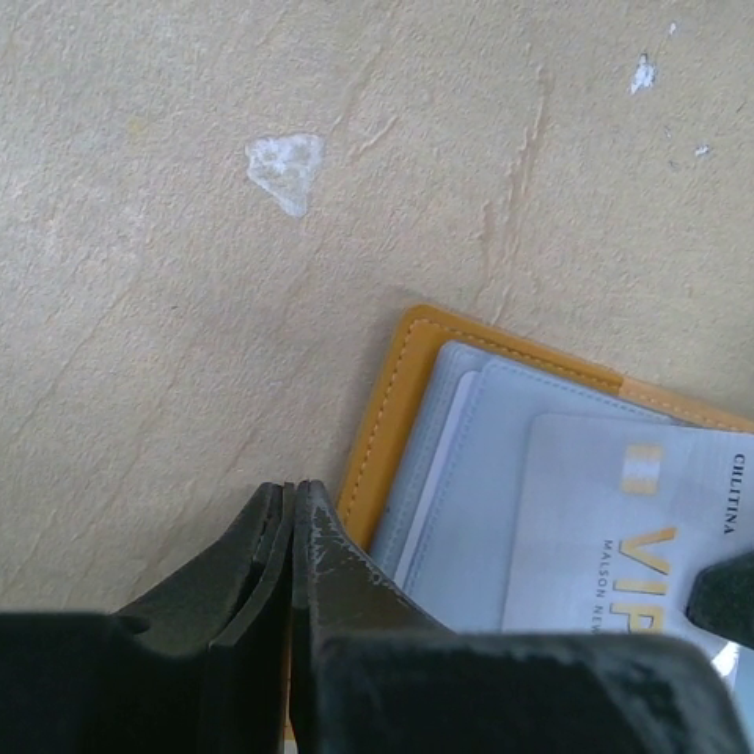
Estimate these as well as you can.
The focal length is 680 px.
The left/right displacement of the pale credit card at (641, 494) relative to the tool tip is 3.0 inches to the right.
